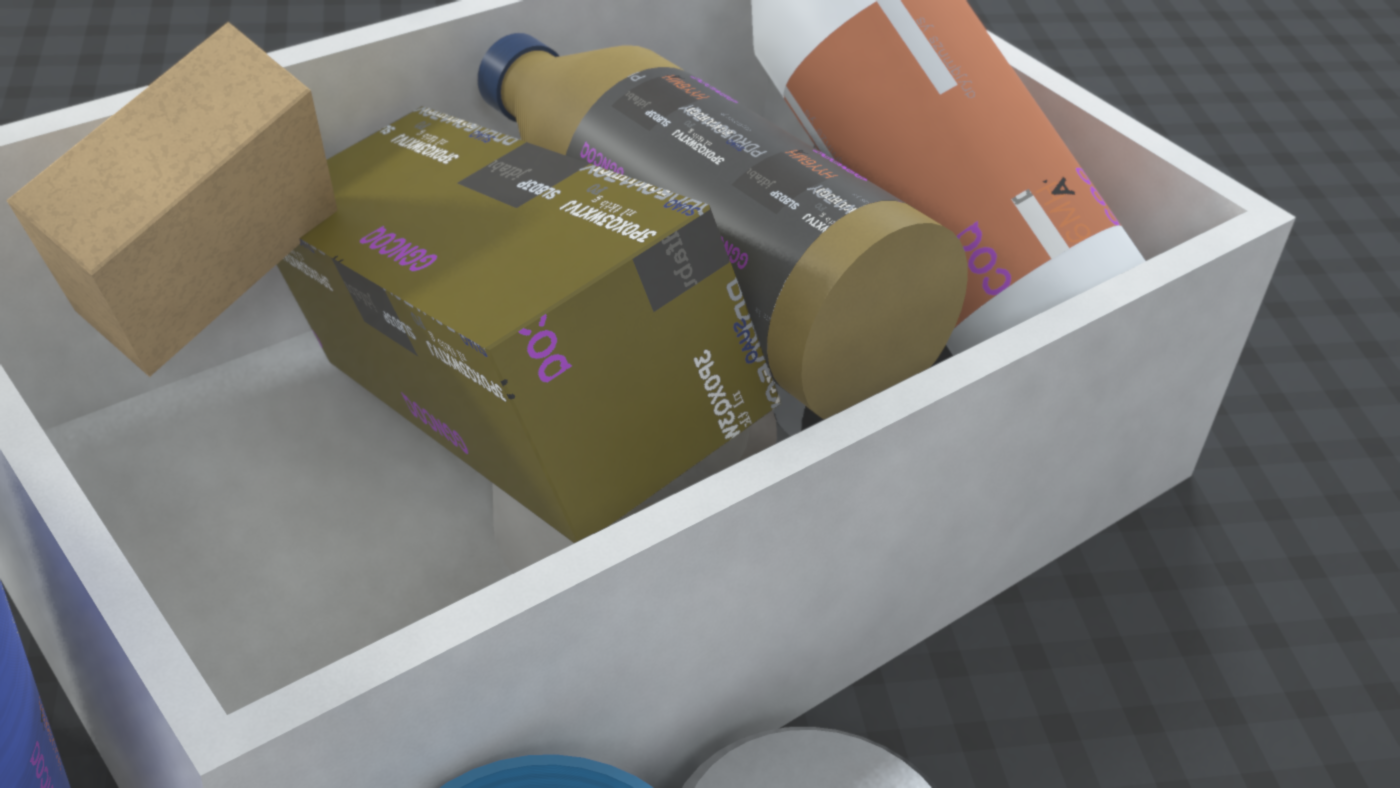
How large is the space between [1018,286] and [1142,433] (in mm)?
84

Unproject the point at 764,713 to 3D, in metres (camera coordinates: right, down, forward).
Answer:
(0.020, 0.098, 0.476)

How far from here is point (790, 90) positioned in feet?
1.74

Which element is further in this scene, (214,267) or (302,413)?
(302,413)

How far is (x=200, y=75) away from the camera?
1.454 ft

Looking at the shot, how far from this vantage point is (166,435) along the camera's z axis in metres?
0.56

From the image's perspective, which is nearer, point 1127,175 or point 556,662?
point 556,662

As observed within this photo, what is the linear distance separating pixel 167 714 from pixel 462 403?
0.14 m

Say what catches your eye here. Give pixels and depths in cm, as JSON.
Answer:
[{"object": "box", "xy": [182, 198], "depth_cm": 42.9}]

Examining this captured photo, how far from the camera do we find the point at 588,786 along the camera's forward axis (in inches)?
15.23

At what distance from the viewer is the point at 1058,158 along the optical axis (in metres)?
0.50

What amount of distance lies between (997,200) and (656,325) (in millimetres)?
134

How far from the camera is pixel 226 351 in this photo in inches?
23.20

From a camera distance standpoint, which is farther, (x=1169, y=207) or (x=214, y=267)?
(x=1169, y=207)

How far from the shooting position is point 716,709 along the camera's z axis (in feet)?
1.49

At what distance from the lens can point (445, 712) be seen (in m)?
0.37

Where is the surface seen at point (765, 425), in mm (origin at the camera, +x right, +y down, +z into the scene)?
(22, 11, 518)

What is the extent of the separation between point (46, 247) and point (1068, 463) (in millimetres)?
320
